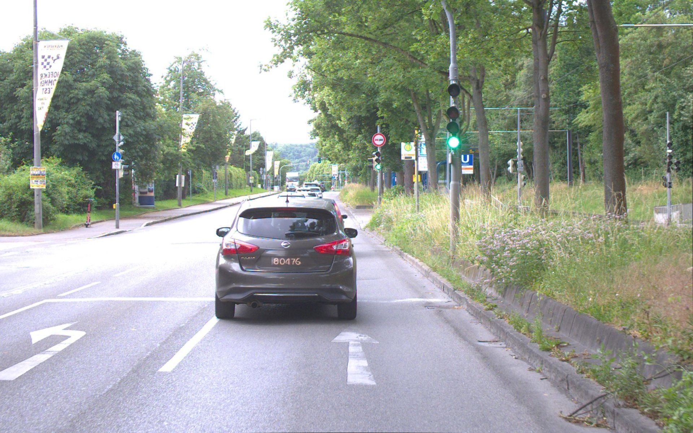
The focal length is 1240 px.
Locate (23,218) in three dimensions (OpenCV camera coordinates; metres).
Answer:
(-13.01, 0.24, 50.20)

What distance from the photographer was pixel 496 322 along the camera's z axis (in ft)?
48.4

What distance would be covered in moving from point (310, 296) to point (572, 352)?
4.10m

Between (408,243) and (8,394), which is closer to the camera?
(8,394)

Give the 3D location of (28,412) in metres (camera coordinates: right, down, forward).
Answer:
(-2.24, 1.41, 8.78)

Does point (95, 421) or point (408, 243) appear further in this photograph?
point (408, 243)

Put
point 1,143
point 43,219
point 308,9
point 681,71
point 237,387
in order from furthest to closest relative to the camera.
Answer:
point 681,71 → point 1,143 → point 43,219 → point 308,9 → point 237,387

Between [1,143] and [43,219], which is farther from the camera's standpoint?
[1,143]

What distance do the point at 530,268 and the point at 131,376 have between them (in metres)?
6.21

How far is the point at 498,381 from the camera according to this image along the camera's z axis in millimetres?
10375

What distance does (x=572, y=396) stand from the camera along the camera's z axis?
383 inches

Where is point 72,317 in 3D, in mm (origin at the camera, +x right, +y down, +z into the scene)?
(-3493, 1348, 15873)

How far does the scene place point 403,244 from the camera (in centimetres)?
3511

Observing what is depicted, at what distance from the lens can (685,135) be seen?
66.4m

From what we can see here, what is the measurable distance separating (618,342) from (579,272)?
2.96m

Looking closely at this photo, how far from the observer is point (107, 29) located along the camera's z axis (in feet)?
217

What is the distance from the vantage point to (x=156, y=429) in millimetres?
8310

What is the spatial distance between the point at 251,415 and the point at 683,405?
3.11m

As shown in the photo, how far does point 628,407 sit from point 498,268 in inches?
334

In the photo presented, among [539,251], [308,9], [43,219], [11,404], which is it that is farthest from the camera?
[43,219]

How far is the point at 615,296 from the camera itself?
11779 millimetres

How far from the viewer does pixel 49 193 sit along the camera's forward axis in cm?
4925

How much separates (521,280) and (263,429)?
7.78 m
